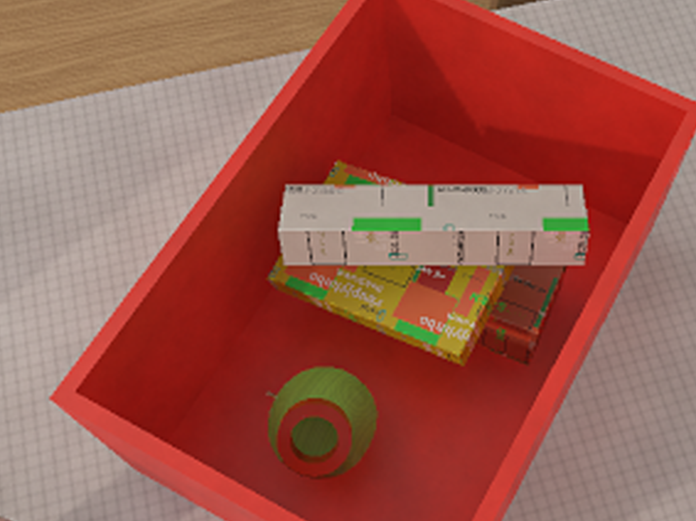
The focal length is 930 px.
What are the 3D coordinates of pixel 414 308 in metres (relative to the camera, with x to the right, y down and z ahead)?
(0.046, 0.033, 0.639)

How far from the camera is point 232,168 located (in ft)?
2.045

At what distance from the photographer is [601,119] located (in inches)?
26.61

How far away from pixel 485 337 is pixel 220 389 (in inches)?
8.25

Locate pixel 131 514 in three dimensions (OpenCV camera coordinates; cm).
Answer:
(-15.8, 18.8, 69.7)

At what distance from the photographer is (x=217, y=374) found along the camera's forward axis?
29.06 inches

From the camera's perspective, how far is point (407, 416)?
0.709 m

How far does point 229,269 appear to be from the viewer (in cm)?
67.8

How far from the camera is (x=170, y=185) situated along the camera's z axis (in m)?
0.823

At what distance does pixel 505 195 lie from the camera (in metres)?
0.618

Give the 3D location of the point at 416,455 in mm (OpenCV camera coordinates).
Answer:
(52, 148, 695)

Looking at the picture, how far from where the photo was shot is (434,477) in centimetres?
68.6

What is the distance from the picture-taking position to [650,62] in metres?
0.845
